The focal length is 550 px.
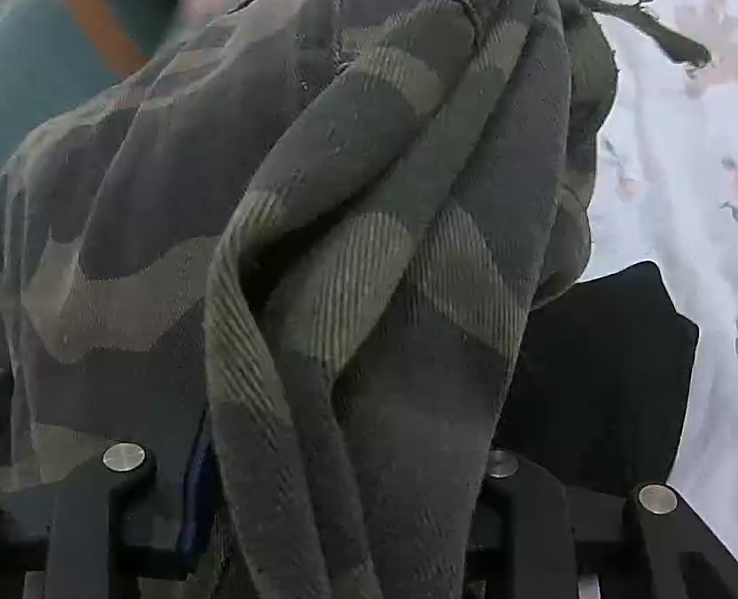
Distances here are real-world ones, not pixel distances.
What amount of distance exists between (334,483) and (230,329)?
2.6cm

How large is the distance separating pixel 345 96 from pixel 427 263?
3.0cm

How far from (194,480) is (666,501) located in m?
0.075

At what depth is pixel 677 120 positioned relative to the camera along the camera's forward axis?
0.259 m

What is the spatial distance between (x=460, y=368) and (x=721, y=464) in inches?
7.11

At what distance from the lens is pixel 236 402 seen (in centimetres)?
7.2

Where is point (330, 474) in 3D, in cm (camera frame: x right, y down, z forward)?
(-0.5, 2.5, 7.5)

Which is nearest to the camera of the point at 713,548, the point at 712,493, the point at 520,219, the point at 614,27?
the point at 713,548

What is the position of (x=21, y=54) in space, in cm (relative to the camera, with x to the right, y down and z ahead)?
(-31.2, -21.3, 38.3)

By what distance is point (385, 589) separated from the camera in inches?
2.87

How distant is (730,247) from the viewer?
221 millimetres

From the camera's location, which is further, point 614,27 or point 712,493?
point 614,27

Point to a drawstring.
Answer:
[662,30]

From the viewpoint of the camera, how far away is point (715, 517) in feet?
0.592

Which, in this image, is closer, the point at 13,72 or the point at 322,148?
the point at 322,148

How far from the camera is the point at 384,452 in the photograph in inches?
3.15

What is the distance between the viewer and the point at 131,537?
70mm

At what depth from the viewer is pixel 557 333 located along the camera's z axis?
0.679 ft
